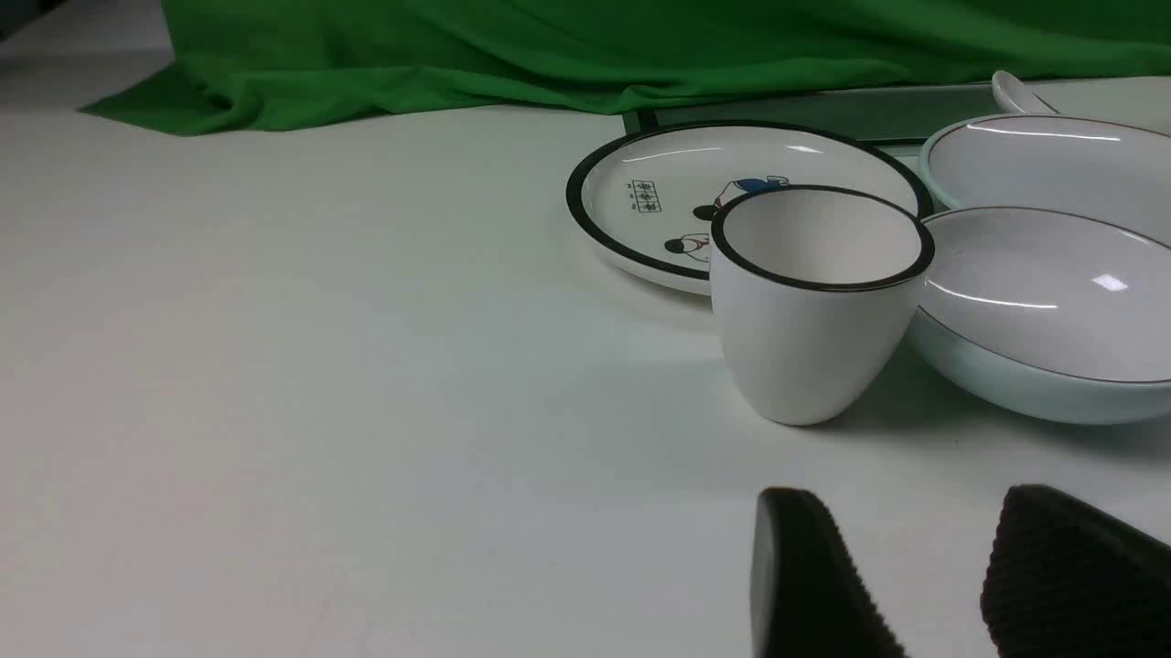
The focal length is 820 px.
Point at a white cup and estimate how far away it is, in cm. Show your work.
Location: (823, 252)
Edges: (821, 185), (821, 420)
Apparent size = 420 - 185 = 235 px
Physical size: about 9.0 cm
Depth = focal length * physical size / apparent size = 820 * 9.0 / 235 = 31.4 cm
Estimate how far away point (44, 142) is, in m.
0.554
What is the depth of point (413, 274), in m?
0.416
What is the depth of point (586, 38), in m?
0.590
